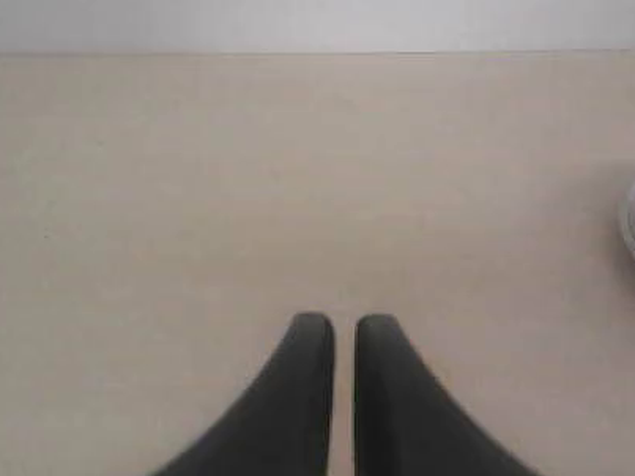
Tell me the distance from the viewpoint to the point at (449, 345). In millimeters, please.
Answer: 372 millimeters
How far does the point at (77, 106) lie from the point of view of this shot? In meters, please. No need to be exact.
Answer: 0.59 meters
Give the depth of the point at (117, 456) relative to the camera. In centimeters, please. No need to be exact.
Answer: 33 centimeters
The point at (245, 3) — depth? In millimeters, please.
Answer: 630 millimeters
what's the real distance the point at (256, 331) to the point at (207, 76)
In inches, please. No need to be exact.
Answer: 12 inches
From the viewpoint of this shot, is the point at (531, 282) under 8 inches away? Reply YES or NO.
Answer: NO
